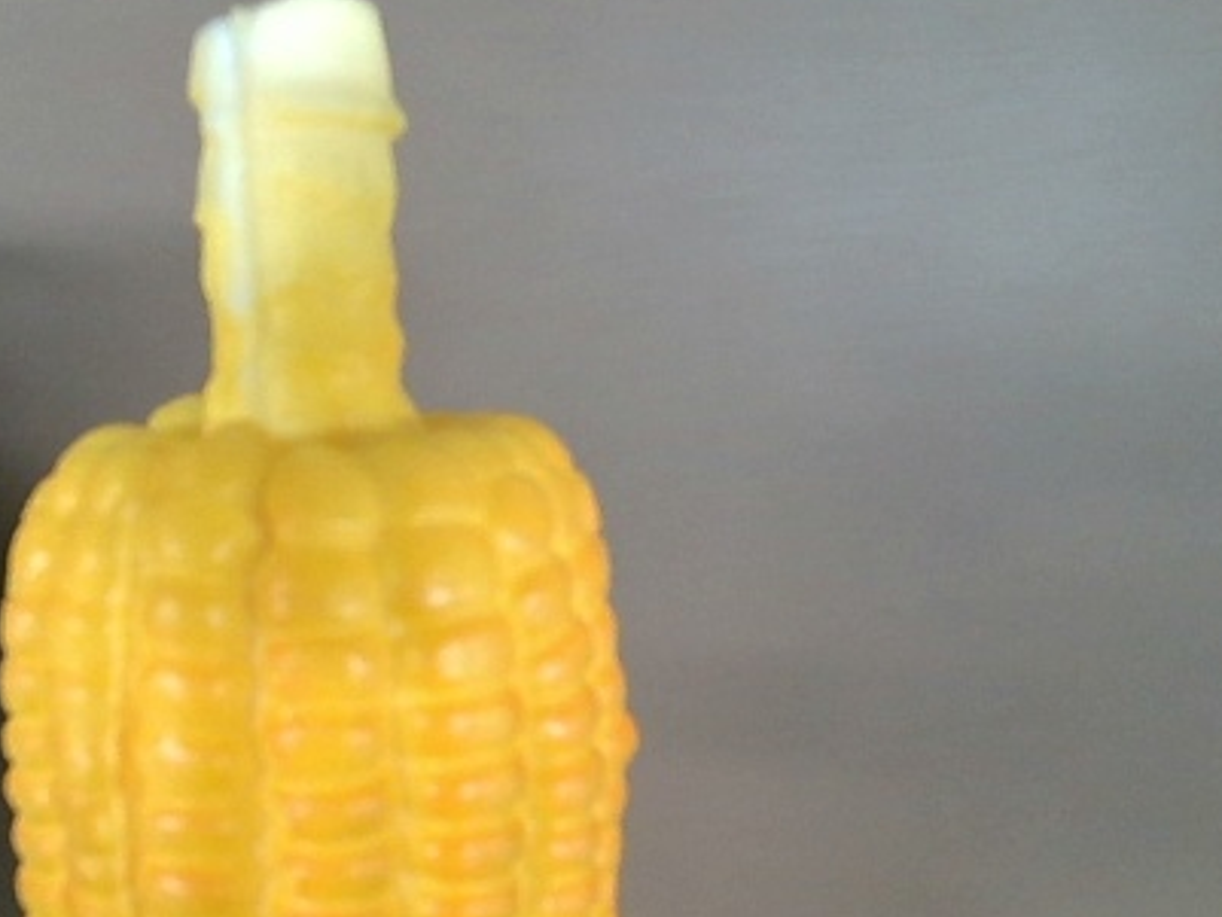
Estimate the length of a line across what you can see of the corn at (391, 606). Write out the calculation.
Real size ≈ 4.7 cm
Endpoints: (4, 606), (607, 606)
Size in the image = 607 − 4 = 603 px
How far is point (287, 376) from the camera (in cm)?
9.4
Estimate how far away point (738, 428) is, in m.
0.322
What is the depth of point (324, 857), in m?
0.083
